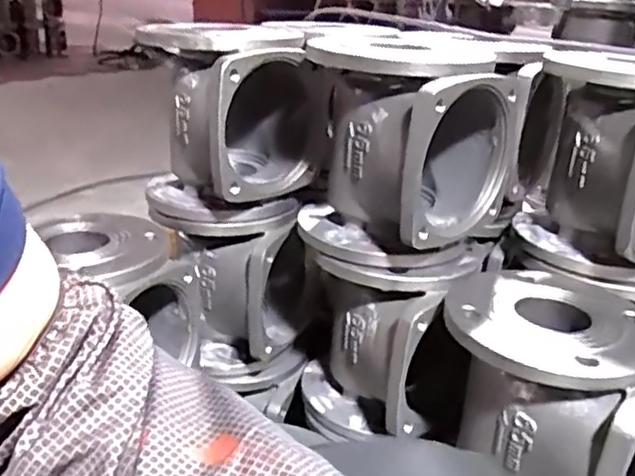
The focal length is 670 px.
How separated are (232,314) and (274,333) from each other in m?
0.058

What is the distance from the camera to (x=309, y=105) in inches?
30.92

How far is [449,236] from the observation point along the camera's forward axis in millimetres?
627

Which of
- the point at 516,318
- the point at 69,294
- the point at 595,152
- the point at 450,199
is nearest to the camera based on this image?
the point at 69,294

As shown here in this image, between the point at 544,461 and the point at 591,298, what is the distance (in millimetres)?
155

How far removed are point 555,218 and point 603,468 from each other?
0.915ft

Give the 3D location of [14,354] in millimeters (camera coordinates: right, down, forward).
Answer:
(-120, 46, 265)

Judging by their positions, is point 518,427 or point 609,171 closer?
point 518,427

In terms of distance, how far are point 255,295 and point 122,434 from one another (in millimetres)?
470

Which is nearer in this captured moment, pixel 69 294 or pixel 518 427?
pixel 69 294

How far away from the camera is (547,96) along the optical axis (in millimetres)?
672

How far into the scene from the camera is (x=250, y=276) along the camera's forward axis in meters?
0.731

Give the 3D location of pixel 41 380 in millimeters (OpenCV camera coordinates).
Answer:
(-108, 56, 262)

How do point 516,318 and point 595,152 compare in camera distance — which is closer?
point 516,318

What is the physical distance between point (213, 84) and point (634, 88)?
384 millimetres

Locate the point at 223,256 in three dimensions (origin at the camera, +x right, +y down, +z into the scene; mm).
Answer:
(-111, 22, 787)

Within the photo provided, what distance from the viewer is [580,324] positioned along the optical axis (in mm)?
565

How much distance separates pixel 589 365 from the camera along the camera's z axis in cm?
50.4

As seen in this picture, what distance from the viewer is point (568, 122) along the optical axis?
25.89 inches

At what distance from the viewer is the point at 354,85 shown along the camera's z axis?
626 mm

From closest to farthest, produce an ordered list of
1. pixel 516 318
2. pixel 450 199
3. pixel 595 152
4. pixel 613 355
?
pixel 613 355 < pixel 516 318 < pixel 595 152 < pixel 450 199

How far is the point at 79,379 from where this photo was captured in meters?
0.271
